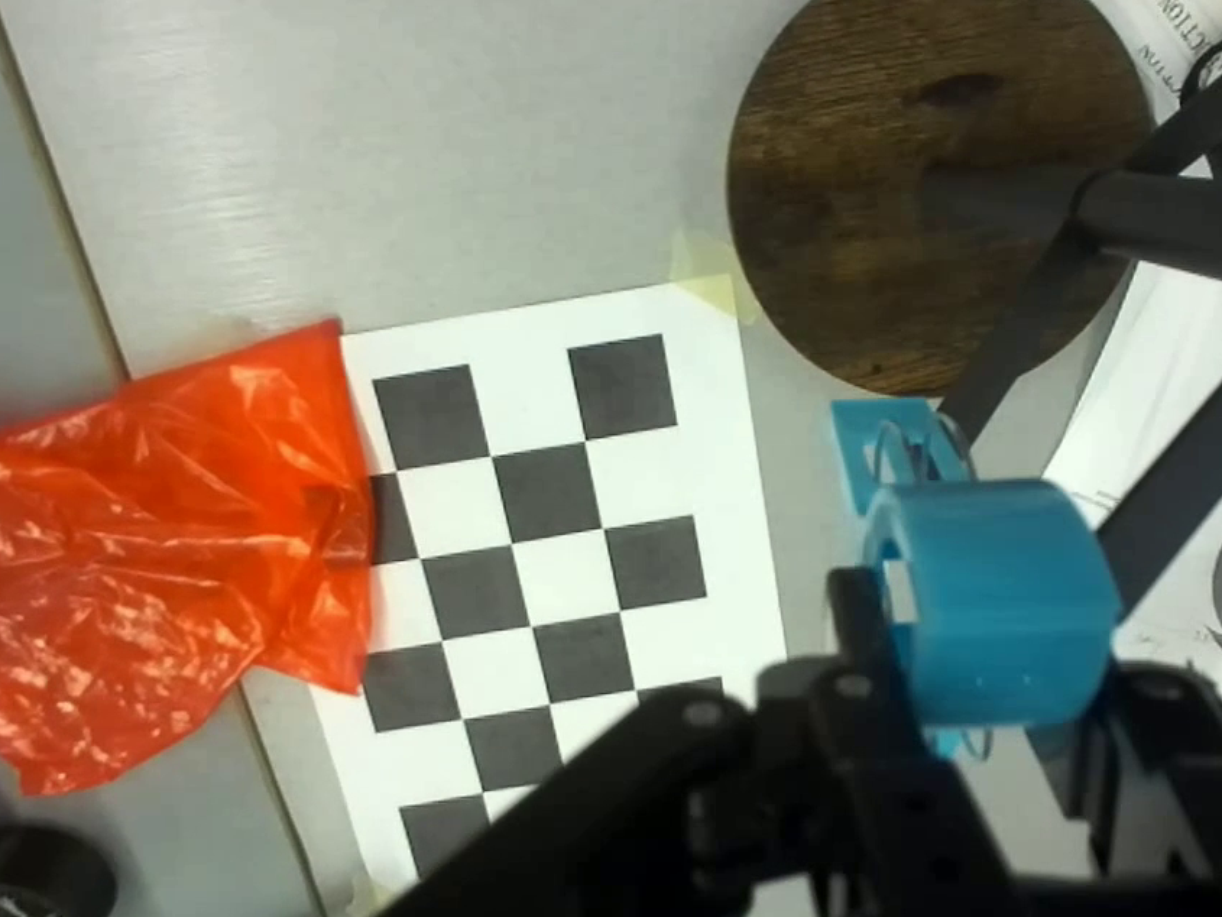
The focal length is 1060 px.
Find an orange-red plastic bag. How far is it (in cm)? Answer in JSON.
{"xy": [112, 551], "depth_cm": 42.4}
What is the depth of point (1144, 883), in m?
0.10
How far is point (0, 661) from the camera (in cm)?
43.3
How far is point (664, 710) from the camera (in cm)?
12.1
